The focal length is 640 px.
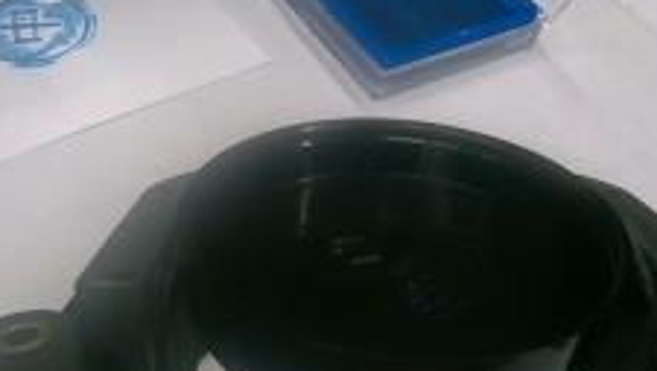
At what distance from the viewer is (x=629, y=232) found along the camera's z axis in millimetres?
85

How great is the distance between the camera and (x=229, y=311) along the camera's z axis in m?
0.08

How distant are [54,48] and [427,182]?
0.512 ft

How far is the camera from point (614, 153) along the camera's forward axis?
0.795 ft

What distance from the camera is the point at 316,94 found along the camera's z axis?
232 mm

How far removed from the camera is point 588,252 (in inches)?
3.75

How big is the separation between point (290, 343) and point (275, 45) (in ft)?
0.62

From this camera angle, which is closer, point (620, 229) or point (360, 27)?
point (620, 229)

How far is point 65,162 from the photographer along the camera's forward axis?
0.20 metres

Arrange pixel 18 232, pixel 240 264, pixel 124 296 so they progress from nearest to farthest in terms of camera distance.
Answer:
pixel 124 296, pixel 240 264, pixel 18 232

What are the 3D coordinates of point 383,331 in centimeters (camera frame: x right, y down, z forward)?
(0.9, 2.3, 9.8)

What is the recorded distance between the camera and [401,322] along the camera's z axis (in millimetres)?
100

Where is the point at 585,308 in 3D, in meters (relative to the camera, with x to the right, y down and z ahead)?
(0.037, 0.018, 0.092)

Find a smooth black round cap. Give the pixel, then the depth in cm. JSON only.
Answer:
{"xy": [398, 270], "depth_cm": 11.2}

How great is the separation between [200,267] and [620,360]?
55 millimetres

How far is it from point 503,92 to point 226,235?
0.18m

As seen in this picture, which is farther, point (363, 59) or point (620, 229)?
point (363, 59)

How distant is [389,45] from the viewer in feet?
0.77
